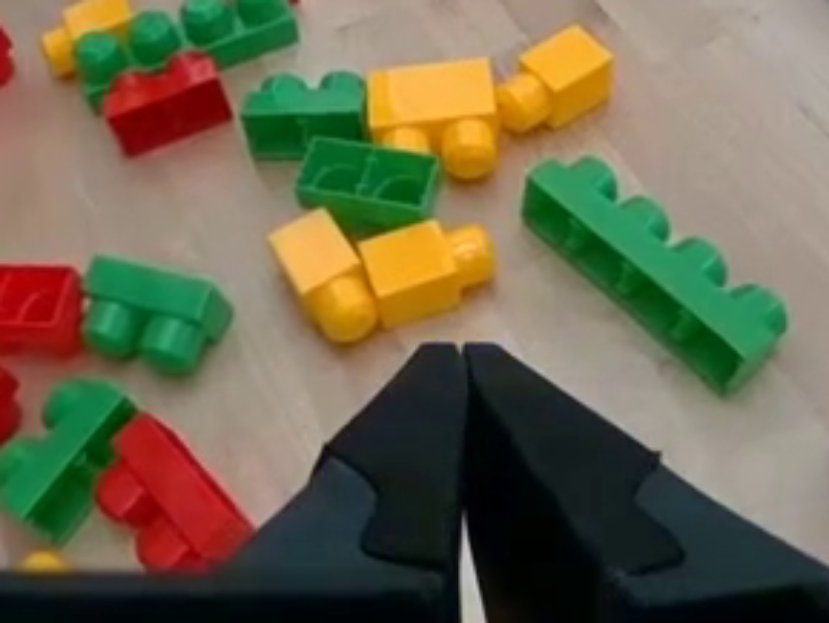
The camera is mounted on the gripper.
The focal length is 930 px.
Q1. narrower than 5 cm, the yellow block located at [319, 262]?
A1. Yes.

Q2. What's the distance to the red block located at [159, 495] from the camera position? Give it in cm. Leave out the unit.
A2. 36.5

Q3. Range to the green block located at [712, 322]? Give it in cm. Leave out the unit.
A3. 37.4

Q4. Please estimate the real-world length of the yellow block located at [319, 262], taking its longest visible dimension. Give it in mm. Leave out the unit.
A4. 61

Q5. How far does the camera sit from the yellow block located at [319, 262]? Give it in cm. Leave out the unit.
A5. 41.5

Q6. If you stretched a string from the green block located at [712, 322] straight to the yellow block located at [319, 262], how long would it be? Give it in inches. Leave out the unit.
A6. 6.6

